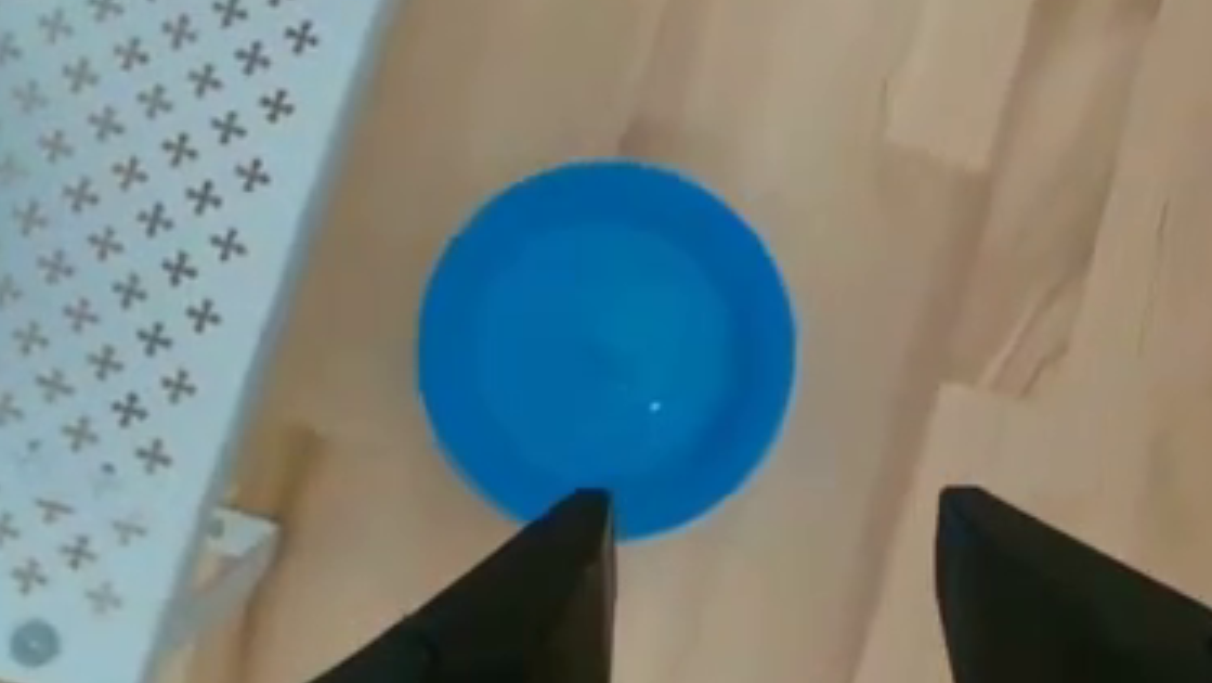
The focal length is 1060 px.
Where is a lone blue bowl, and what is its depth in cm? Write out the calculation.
Location: (609, 395)
Edge pixels: (417, 351), (794, 351)
Size in pixels = 794 − 417 = 377 px
True size ≈ 12.1 cm
Distance = focal length × true size ÷ size in pixels = 1060 × 12.1 ÷ 377 = 34.0 cm
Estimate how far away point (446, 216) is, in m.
0.369
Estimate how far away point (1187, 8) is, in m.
0.414
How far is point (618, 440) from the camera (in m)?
0.376
